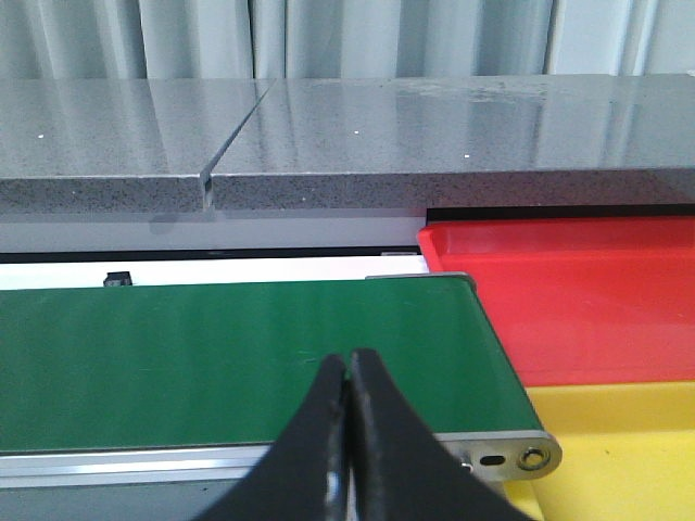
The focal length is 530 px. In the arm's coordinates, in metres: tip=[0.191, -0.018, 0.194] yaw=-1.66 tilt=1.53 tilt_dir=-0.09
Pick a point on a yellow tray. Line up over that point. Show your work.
Yellow tray: at (626, 434)
Going straight down, the gripper lands: below the image
Gap right in the image ~ 0.173 m
Gap up in the image ~ 0.170 m
Image right, in the arm's axes = (cos(yaw), sin(yaw)) = (cos(-1.66), sin(-1.66)) = (-0.089, -0.996)
Image up, in the arm's axes = (-sin(yaw), cos(yaw)) = (0.996, -0.089)
Move = gap right * image right + gap up * image up = 0.173 * (-0.089, -0.996) + 0.170 * (0.996, -0.089) = (0.154, -0.187) m
Target = tip + move = (0.191, -0.018) + (0.154, -0.187) = (0.345, -0.205) m
Distance to move = sqrt(0.154**2 + (-0.187)**2) = 0.242 m
Lined up to begin with (within 0.02 m)? 0.242 >= 0.02, so no
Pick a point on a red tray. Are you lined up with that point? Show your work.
Red tray: at (588, 299)
Going straight down, the gripper lands: below the image
Gap right in the image ~ 0.215 m
Gap up in the image ~ 0.334 m
Image right, in the arm's axes = (cos(yaw), sin(yaw)) = (cos(-1.66), sin(-1.66)) = (-0.089, -0.996)
Image up, in the arm's axes = (-sin(yaw), cos(yaw)) = (0.996, -0.089)
Move = gap right * image right + gap up * image up = 0.215 * (-0.089, -0.996) + 0.334 * (0.996, -0.089) = (0.314, -0.244) m
Target = tip + move = (0.191, -0.018) + (0.314, -0.244) = (0.505, -0.262) m
Distance to move = sqrt(0.314**2 + (-0.244)**2) = 0.398 m
Lined up (within 0.02 m)? 0.398 >= 0.02, so no
